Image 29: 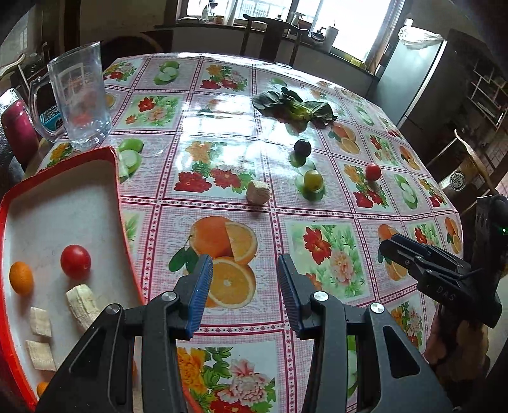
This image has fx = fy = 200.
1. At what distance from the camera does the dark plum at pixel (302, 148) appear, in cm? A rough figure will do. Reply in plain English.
I'd estimate 27 cm.
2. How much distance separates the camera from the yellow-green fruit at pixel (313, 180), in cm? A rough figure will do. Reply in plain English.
It's about 23 cm away.
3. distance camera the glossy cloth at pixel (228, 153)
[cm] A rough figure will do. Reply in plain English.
Looks like 25 cm.
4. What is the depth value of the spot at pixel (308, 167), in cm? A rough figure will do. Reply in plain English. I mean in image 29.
It's about 27 cm away.
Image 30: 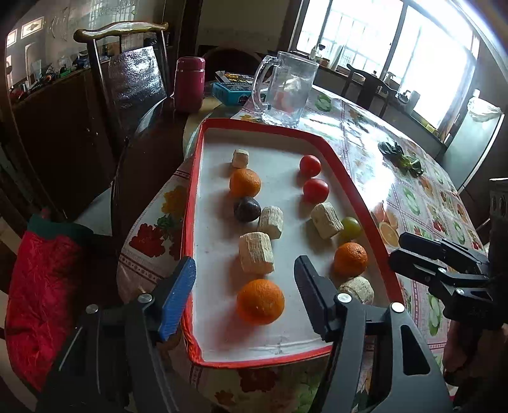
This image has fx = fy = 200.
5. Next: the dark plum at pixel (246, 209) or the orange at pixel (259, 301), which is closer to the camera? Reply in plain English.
Looks like the orange.
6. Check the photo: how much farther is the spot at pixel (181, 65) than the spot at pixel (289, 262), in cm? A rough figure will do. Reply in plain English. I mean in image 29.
Estimated 22 cm.
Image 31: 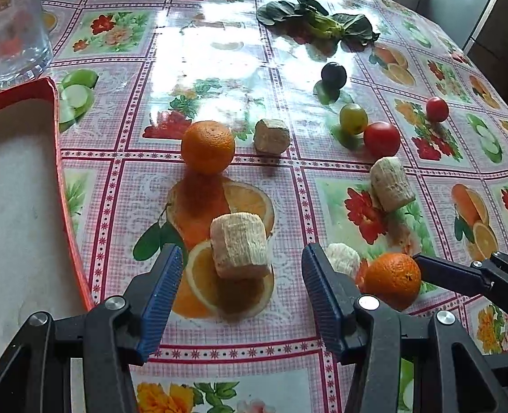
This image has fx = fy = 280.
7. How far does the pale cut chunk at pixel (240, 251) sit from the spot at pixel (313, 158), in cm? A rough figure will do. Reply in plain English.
Close to 11 cm.
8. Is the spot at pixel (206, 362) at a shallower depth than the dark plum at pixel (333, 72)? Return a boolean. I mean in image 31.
True
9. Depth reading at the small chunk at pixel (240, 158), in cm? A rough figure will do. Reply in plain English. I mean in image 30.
It's 24 cm away.
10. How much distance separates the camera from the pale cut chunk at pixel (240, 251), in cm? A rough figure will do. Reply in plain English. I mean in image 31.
Depth: 13 cm.
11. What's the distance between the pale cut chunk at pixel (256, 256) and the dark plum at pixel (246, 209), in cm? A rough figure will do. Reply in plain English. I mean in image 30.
About 5 cm, straight-line.
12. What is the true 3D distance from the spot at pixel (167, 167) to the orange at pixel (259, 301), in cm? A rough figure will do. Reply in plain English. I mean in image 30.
Around 23 cm.
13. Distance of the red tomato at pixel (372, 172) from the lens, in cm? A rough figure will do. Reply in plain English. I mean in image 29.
Maybe 29 cm.
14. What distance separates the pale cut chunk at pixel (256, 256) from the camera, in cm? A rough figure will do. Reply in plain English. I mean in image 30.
Roughly 15 cm.
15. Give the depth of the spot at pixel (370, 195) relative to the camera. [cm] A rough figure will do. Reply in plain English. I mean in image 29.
About 28 cm from the camera.
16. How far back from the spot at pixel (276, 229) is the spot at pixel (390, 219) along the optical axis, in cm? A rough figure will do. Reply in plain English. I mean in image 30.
8 cm behind.
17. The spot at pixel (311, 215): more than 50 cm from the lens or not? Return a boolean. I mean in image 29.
False
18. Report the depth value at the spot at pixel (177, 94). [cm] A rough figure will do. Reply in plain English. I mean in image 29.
30 cm or so.
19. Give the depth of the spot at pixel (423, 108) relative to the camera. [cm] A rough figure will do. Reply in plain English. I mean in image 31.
The depth is 29 cm.
